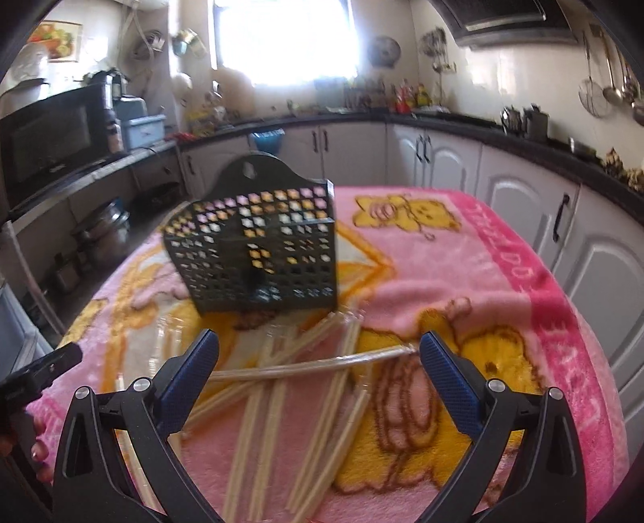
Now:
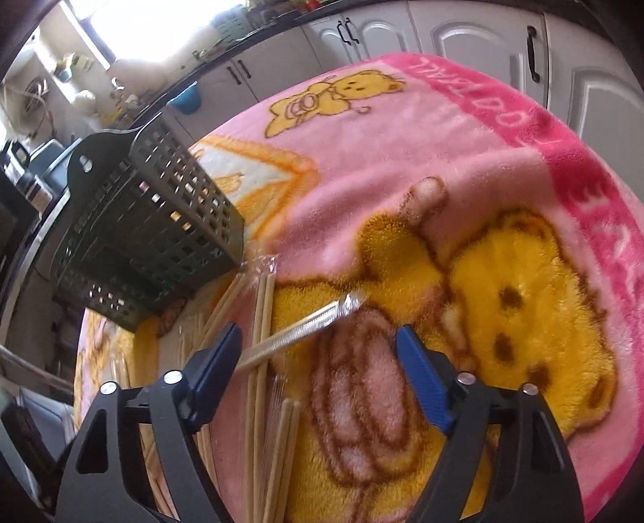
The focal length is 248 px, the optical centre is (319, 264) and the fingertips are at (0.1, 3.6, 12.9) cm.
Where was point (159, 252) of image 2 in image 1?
[291, 271]
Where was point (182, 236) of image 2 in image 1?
[316, 270]
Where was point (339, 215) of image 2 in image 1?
[408, 301]
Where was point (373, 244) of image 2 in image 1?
[426, 322]
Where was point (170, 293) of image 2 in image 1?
[271, 302]
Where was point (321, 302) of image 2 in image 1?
[391, 344]
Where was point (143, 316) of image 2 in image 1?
[224, 307]
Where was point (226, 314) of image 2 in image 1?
[321, 334]
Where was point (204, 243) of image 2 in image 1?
[325, 281]
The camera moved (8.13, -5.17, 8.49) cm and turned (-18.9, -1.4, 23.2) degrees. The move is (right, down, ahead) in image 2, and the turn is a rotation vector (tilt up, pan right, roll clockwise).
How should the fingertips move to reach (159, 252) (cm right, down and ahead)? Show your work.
In image 1: (291, 271)
Lens distortion: too large to triangulate
Estimated depth ~ 14.5 cm
Right of the camera ~ -11.1 cm
Down from the camera ~ -0.9 cm
Offset = (right, down, depth) - fingertips = (-11.1, -0.9, 14.5) - (0.1, 3.6, 12.9) = (-11.2, -4.5, 1.6) cm
If I closed now, would that point be between the fingertips? no
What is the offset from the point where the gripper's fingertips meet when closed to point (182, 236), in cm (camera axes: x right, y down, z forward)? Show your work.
In image 1: (316, 270)
Lens distortion: too large to triangulate
Estimated depth ~ 14.3 cm
Right of the camera ~ -9.0 cm
Down from the camera ~ -1.8 cm
Offset = (right, down, depth) - fingertips = (-9.0, -1.8, 14.3) - (0.1, 3.6, 12.9) = (-9.1, -5.4, 1.4) cm
If I closed now, would that point be between the fingertips? no
